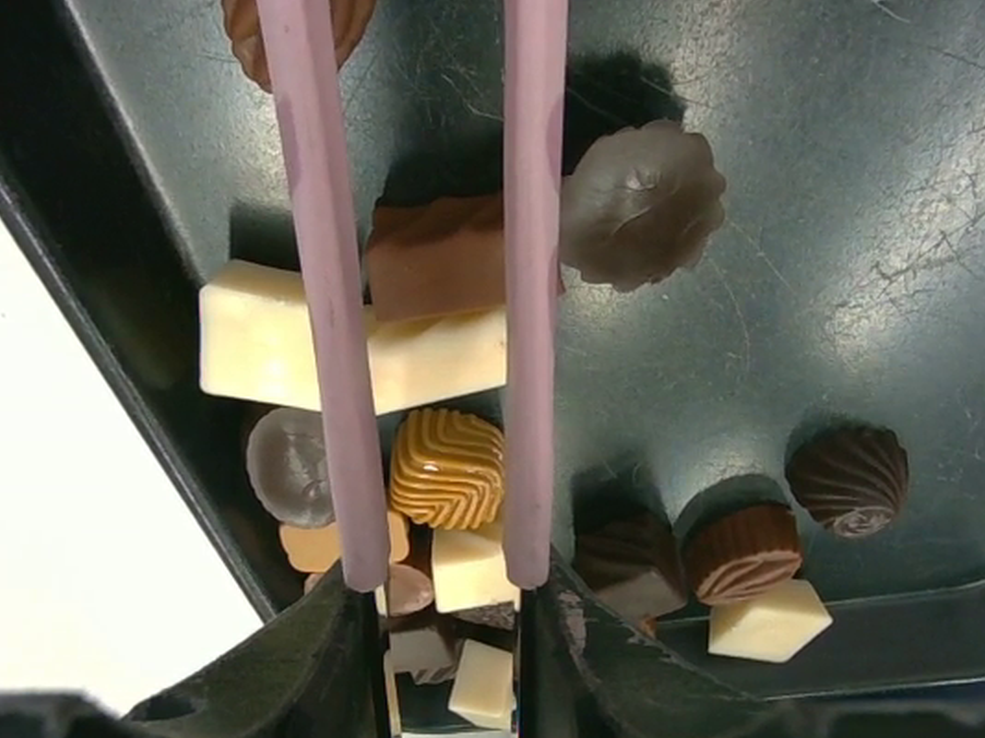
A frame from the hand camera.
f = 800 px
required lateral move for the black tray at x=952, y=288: Right
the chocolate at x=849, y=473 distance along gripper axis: 1.5 inches
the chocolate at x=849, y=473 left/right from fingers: Right: 3.9 inches
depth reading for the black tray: 6.7 inches
